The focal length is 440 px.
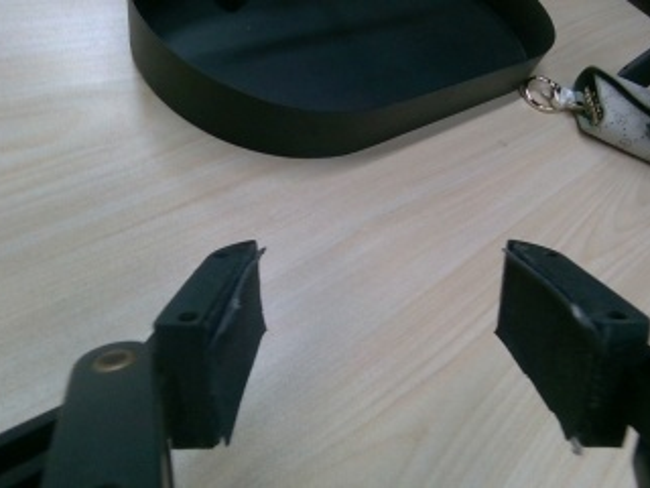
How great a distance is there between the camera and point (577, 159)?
27.8 cm

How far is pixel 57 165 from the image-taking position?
17.0cm

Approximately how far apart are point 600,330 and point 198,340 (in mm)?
62

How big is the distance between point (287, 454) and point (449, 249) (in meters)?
0.115

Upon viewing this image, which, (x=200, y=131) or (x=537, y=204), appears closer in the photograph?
(x=200, y=131)

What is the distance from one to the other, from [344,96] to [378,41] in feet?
0.219

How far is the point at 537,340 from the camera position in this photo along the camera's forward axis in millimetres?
84

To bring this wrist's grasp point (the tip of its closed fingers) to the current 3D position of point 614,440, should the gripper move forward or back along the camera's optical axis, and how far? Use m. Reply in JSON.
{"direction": "back", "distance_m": 0.042}

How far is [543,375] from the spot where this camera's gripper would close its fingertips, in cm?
4.5

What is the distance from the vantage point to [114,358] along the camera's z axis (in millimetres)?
69

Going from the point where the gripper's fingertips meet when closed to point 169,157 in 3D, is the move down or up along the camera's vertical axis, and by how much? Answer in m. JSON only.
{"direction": "up", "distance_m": 0.044}

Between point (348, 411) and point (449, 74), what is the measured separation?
22.9 centimetres

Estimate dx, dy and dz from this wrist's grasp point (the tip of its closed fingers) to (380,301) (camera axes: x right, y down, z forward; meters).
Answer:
(0.009, 0.016, 0.065)

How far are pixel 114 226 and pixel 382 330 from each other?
107mm

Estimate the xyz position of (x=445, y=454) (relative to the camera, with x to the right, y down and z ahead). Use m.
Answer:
(0.042, 0.073, 0.151)

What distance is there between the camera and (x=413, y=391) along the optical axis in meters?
0.161

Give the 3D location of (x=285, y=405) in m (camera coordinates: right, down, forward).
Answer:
(-0.013, 0.053, 0.146)

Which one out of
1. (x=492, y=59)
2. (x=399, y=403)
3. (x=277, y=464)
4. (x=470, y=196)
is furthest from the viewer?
(x=492, y=59)

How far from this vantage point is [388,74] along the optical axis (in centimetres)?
26.6

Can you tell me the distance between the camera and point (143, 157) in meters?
0.183

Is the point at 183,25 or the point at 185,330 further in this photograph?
the point at 183,25

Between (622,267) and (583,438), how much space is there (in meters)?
0.200

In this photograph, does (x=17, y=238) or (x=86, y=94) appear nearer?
(x=17, y=238)

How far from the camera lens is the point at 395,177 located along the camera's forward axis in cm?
21.9

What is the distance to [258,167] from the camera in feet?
0.649

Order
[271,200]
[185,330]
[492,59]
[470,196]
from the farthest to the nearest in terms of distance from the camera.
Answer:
1. [492,59]
2. [470,196]
3. [271,200]
4. [185,330]

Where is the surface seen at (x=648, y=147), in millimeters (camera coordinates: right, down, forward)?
(217, -65, 286)
